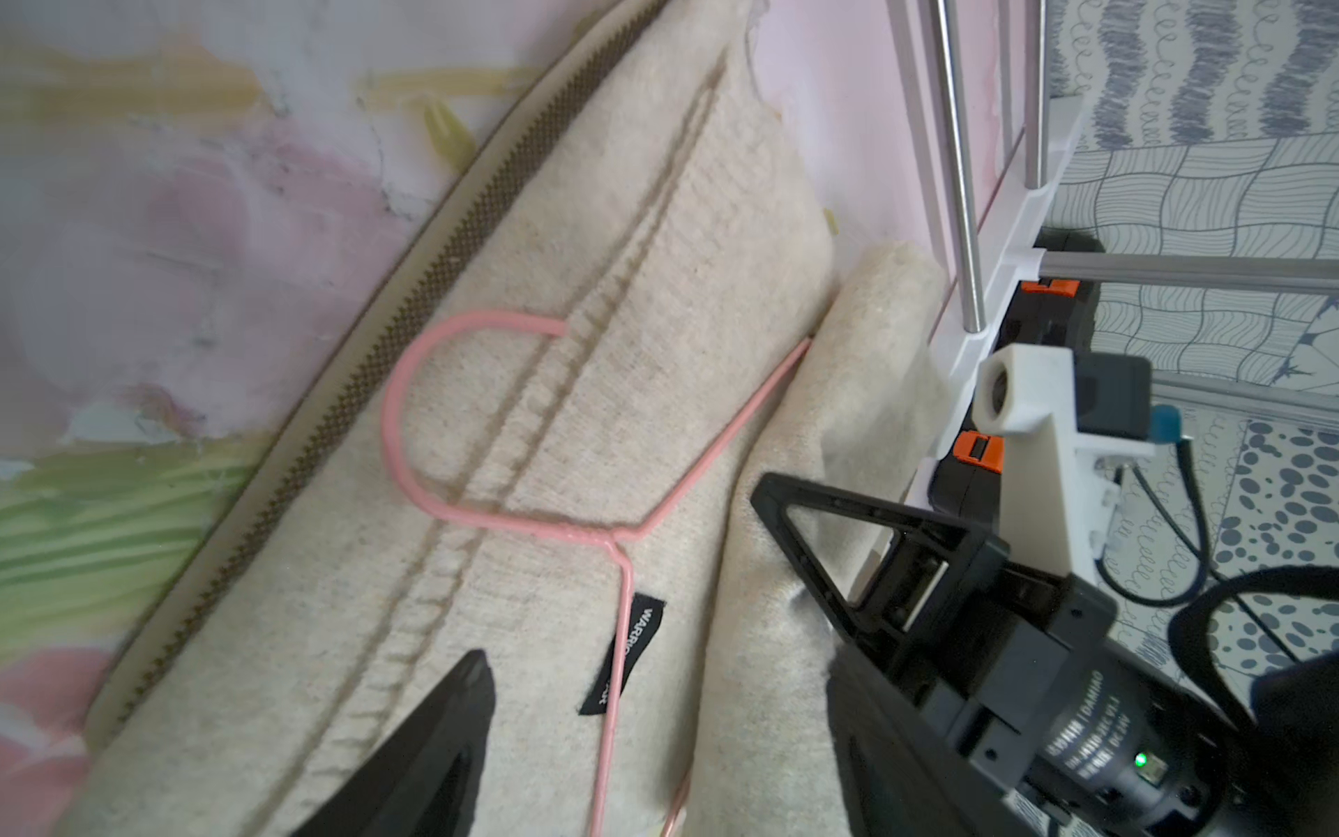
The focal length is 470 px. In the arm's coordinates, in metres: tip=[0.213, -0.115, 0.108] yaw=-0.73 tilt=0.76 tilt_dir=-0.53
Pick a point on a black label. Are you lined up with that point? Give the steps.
Black label: pixel (648, 608)
Spot straight below the gripper: (506, 528)
Gap right in the picture ~ 0.055 m
Gap up in the picture ~ -0.060 m
Picture right, in the arm's axes = (cos(yaw), sin(yaw)) = (cos(-0.73), sin(-0.73)) = (0.745, -0.667)
Picture up, in the arm's axes = (-sin(yaw), cos(yaw)) = (0.667, 0.745)
Move = gap right * picture right + gap up * picture up = 0.055 * (0.745, -0.667) + (-0.060) * (0.667, 0.745) = (0.001, -0.081) m
Target = tip + move = (0.213, -0.115) + (0.001, -0.081) = (0.214, -0.196) m
Distance to move = sqrt(0.001**2 + (-0.081)**2) = 0.081 m
Lined up (within 0.02 m)? 0.081 >= 0.02, so no
